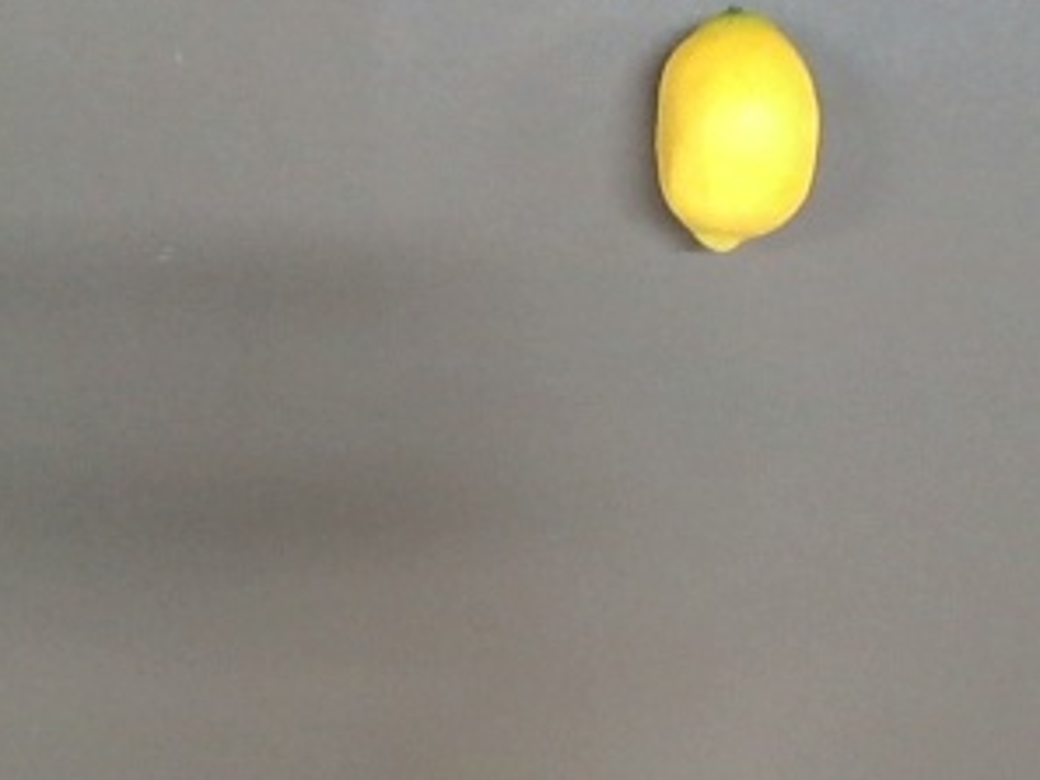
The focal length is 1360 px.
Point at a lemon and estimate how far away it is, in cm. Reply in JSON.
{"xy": [740, 124], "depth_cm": 50.5}
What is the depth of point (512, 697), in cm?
61.9
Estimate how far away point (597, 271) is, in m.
0.571
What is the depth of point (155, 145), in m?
0.555
